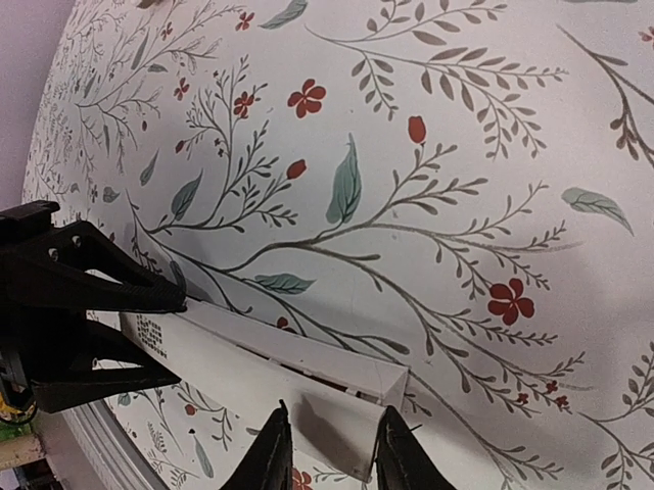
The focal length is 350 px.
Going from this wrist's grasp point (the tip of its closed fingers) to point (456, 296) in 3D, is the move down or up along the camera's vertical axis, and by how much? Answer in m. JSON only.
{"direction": "up", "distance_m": 0.036}

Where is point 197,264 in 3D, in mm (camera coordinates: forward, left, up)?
(164, 65, -11)

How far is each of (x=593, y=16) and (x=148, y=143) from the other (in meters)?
0.231

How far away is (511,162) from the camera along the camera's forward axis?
0.093 meters

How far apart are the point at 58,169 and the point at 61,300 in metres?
0.291

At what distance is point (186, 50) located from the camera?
17.5cm

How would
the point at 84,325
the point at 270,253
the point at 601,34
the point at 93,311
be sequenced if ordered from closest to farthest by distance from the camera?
the point at 601,34 → the point at 270,253 → the point at 84,325 → the point at 93,311

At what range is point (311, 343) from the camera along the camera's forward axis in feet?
0.384

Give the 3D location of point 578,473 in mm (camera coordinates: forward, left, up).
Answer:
(77, -83, -77)

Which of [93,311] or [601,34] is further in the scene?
[93,311]

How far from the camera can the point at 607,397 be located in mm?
76

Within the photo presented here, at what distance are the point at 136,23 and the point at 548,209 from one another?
1.011 ft

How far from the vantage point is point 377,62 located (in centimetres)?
11.4

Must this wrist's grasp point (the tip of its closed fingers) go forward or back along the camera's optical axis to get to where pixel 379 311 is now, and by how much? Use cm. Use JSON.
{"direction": "forward", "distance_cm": 2.2}

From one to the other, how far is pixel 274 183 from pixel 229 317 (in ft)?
0.188

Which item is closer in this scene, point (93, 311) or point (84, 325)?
point (84, 325)

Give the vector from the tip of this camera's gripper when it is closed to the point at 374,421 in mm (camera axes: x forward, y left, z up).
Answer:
(-12, -10, 6)

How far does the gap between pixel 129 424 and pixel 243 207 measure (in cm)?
21.6

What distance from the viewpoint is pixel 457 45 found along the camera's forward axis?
0.099 metres

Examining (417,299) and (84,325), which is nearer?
(417,299)

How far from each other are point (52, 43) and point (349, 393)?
0.684 meters

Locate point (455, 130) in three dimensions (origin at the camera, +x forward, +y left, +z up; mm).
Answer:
(102, -40, 36)

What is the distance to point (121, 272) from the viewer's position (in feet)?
0.486

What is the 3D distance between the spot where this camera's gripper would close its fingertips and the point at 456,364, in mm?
43

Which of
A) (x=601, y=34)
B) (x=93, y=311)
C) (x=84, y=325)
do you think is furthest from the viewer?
(x=93, y=311)

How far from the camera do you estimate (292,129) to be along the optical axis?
0.134 metres

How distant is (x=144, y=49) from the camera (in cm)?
20.4
